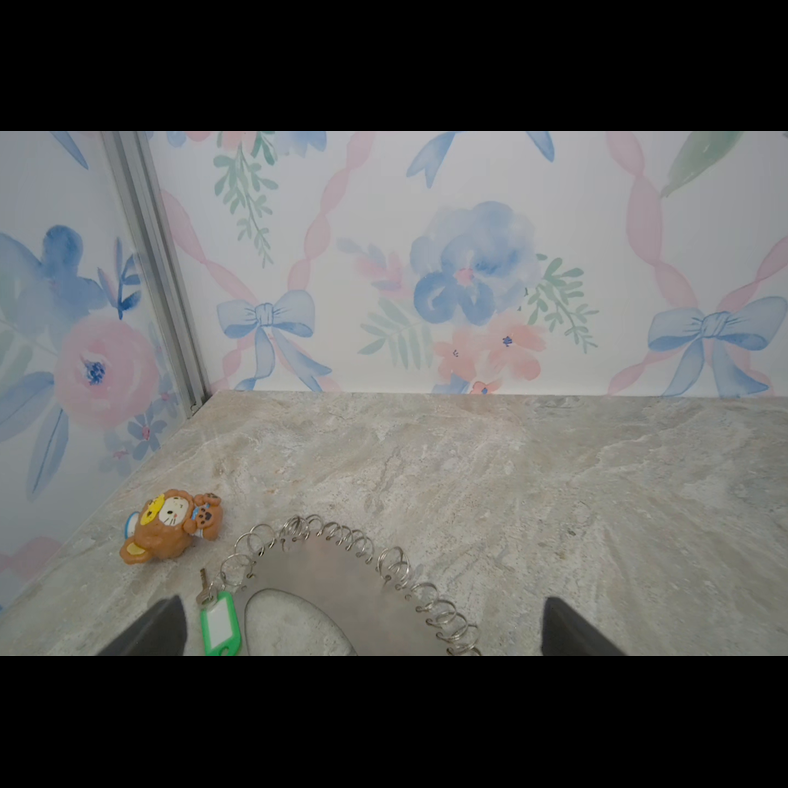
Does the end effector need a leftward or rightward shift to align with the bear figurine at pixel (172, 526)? left
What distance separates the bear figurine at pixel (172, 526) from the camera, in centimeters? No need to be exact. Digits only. 27
